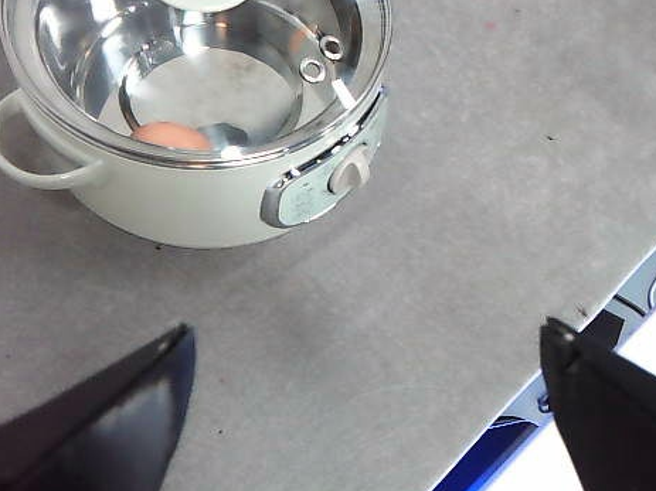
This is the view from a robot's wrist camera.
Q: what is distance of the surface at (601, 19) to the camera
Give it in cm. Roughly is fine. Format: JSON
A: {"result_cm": 62}
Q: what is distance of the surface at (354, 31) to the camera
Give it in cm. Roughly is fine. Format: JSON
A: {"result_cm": 44}
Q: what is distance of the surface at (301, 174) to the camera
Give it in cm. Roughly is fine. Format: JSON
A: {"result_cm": 39}
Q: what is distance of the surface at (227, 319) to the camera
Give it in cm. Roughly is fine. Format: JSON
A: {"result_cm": 47}
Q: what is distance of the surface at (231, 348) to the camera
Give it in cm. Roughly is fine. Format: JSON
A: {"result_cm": 46}
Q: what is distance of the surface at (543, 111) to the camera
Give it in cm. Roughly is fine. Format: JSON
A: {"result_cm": 57}
